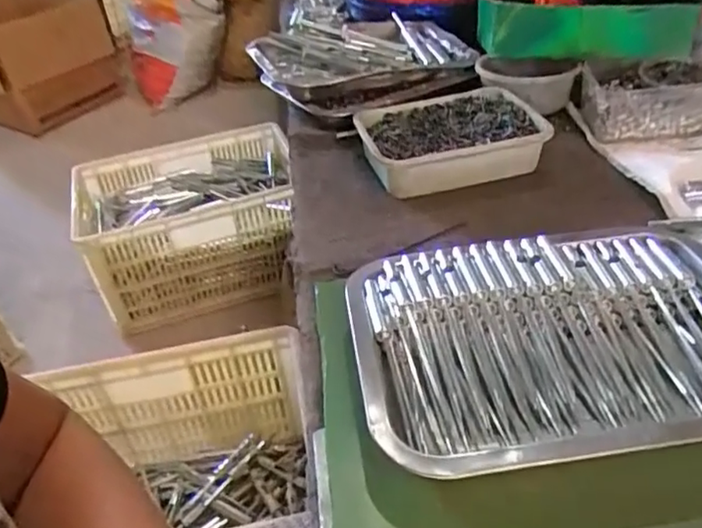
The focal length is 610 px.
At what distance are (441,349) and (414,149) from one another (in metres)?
0.255

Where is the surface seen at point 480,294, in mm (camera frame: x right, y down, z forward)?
(86, 21, 410)

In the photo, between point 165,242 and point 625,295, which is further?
point 165,242

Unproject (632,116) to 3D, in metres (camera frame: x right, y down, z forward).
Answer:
(0.287, -0.150, 0.625)

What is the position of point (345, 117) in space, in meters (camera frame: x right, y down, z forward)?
(-0.007, -0.163, 0.681)

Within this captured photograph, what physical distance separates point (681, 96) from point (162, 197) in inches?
40.10

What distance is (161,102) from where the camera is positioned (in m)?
2.028

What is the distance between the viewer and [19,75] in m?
1.725

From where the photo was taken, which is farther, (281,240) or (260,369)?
(281,240)

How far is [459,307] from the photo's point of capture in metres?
0.410

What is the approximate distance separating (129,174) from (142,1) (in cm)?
78.7

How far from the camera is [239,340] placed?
89.0 centimetres

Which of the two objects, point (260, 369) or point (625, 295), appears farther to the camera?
point (260, 369)

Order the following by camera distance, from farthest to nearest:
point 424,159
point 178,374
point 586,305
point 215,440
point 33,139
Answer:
point 33,139, point 215,440, point 178,374, point 424,159, point 586,305

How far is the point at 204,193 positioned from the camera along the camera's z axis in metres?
1.305

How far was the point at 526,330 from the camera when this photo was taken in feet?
1.367

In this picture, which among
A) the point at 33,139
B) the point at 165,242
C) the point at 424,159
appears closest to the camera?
the point at 424,159

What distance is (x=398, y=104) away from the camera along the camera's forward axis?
66.2 cm

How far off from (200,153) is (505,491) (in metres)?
1.163

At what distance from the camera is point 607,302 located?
424 mm

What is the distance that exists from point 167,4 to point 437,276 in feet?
5.570

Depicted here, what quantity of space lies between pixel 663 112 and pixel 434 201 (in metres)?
0.249

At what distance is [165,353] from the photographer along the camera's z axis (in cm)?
88.2
